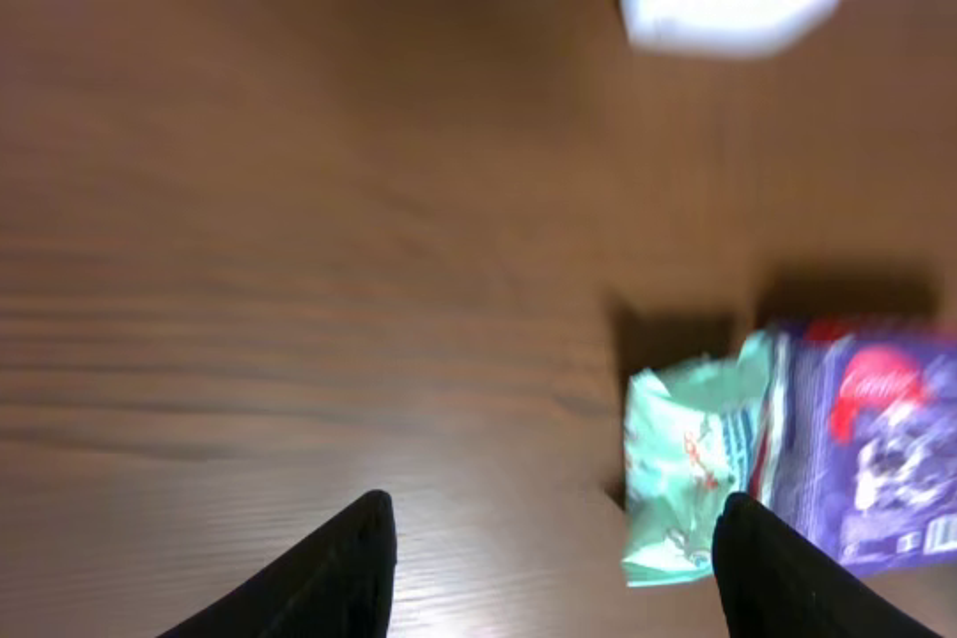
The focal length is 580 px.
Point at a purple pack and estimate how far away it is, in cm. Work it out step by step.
Pixel: (879, 484)
Opposite edges: (869, 572), (896, 331)
Span in pixels = sqrt((896 - 869)^2 + (572 - 331)^2) = 243 px
Actual span: about 11.6 cm
Distance = focal length * actual span / span in pixels = 580 * 11.6 / 243 = 27.7 cm
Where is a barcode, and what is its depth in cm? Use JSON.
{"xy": [950, 530], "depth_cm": 28.7}
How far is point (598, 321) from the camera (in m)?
0.279
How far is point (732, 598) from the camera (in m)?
0.085
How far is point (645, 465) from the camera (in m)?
0.260
